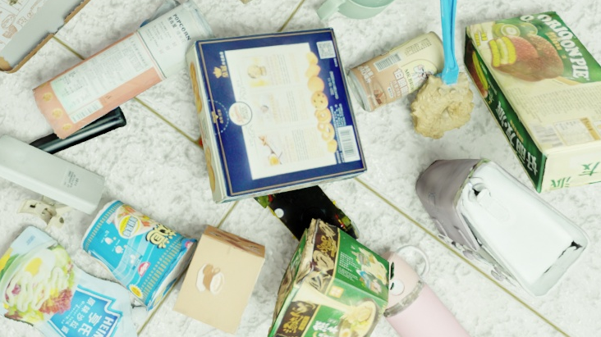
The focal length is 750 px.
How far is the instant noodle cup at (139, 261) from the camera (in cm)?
88.4
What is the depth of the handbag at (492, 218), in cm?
83.8
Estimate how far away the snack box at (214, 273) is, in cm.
87.9
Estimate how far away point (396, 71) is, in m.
0.879
